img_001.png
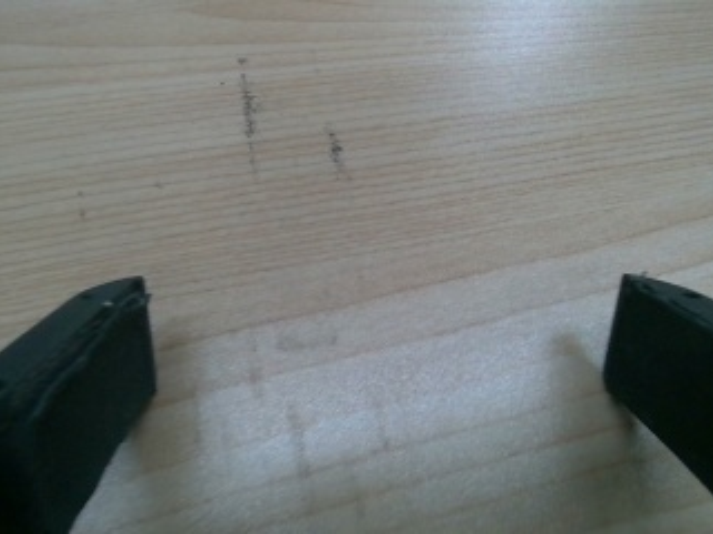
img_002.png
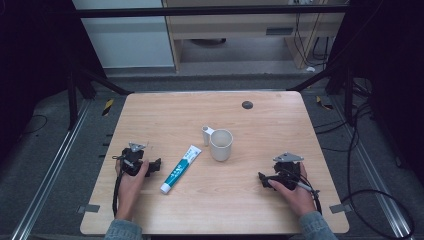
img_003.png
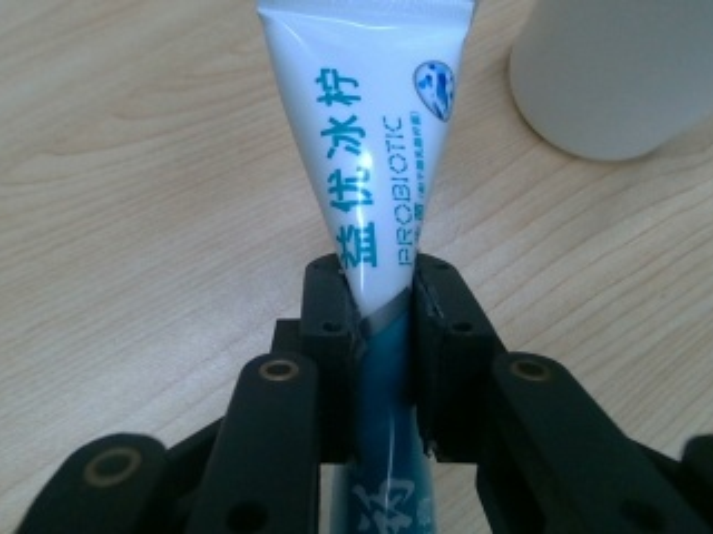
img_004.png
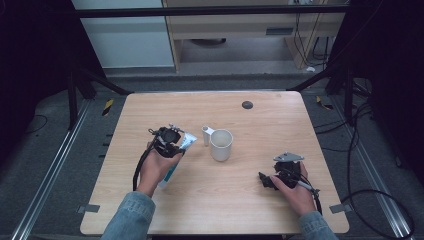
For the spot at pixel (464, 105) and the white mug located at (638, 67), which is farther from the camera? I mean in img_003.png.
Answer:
spot at pixel (464, 105)
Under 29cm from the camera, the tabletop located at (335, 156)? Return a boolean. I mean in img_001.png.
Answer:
true
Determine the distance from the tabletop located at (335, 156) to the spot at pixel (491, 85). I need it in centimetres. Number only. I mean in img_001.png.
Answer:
4.9
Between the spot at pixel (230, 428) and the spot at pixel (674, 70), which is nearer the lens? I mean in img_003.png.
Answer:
spot at pixel (230, 428)
